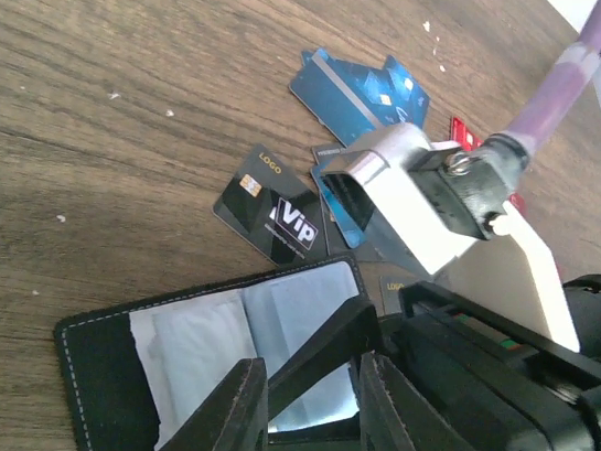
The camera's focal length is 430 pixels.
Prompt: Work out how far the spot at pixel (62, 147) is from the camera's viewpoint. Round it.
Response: 7 inches, roughly.

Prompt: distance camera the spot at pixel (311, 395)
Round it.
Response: Around 8 inches.

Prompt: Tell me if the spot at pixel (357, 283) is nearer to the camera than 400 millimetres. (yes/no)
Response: Yes

